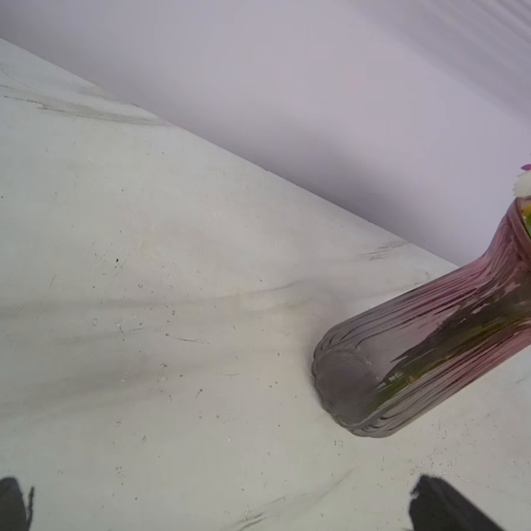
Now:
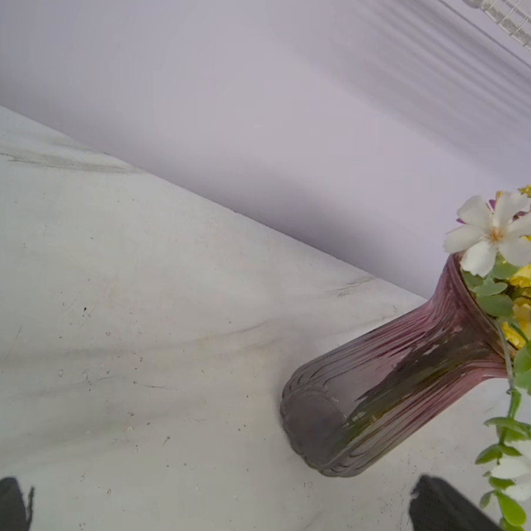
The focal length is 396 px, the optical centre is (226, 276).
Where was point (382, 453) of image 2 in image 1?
[417, 414]
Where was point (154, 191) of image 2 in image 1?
[183, 146]
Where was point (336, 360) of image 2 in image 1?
[373, 319]
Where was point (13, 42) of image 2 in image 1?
out of view
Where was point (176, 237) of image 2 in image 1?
[206, 193]
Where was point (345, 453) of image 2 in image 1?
[377, 414]
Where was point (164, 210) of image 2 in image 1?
[194, 165]
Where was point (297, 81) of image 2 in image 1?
[339, 26]
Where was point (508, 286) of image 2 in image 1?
out of view
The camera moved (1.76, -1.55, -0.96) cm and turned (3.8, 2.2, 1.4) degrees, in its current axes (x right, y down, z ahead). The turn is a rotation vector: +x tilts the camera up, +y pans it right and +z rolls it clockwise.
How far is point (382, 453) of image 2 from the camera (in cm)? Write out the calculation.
Same point in image 1: (417, 414)
Lens distortion: small, but non-square pixels can throw off triangulation
Depth ≈ 35.2 cm
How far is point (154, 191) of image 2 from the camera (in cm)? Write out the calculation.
Same point in image 1: (183, 146)
Lens distortion: small, but non-square pixels can throw off triangulation
Depth ≈ 51.2 cm
